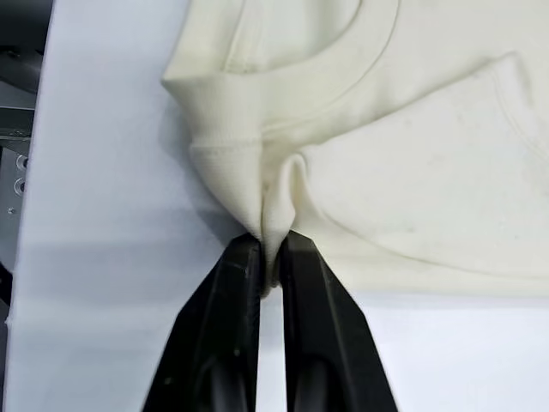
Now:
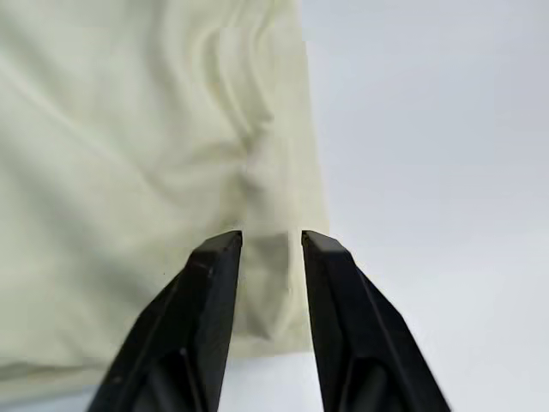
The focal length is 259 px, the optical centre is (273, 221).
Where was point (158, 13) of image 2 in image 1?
out of view
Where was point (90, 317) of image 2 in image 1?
out of view
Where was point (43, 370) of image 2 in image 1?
out of view
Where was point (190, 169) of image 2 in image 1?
out of view
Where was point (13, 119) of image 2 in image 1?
out of view
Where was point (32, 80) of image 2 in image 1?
out of view
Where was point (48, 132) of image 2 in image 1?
out of view
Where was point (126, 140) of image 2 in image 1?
out of view
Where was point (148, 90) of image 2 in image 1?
out of view
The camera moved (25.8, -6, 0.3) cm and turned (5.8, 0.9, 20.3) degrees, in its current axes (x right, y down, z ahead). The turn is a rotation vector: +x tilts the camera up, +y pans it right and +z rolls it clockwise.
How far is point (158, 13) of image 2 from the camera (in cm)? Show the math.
Same point in image 1: out of view, so can't triangulate
Estimated depth ≈ 14.3 cm
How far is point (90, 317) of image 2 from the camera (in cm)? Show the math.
Same point in image 1: out of view, so can't triangulate
Estimated depth ≈ 11.2 cm
